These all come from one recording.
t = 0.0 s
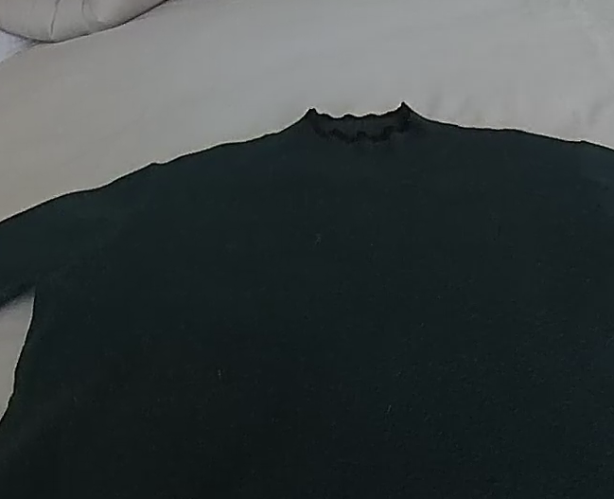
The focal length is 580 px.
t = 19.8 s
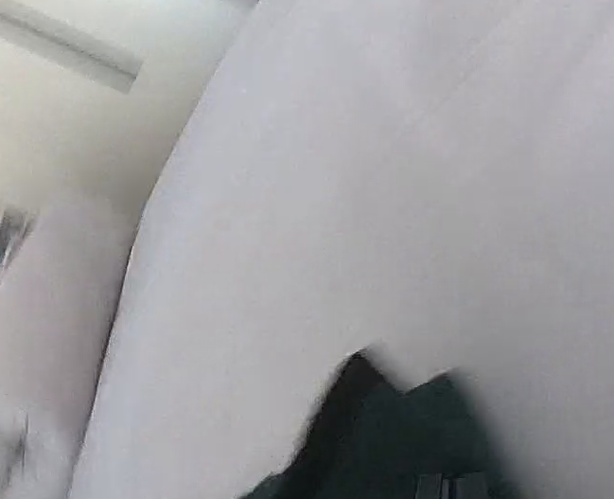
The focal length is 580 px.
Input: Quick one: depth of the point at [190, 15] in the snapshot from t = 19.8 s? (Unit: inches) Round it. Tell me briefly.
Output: The depth is 76 in.
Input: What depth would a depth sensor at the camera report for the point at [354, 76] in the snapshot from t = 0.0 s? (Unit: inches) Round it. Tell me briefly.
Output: About 28 in from the camera.
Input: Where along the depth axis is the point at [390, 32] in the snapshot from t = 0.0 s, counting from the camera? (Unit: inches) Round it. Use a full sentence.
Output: The point at [390, 32] in the snapshot from t = 0.0 s sits about 33 in away.
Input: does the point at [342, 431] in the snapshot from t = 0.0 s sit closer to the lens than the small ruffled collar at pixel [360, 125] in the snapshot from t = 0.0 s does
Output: yes
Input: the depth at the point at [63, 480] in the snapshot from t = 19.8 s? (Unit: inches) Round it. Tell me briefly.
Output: 40 in from the camera.
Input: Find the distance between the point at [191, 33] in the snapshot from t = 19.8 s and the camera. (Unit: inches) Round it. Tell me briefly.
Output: Around 77 in.
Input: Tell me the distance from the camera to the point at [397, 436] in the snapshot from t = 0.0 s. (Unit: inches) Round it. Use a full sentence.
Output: The camera is 12 in from the point at [397, 436] in the snapshot from t = 0.0 s.
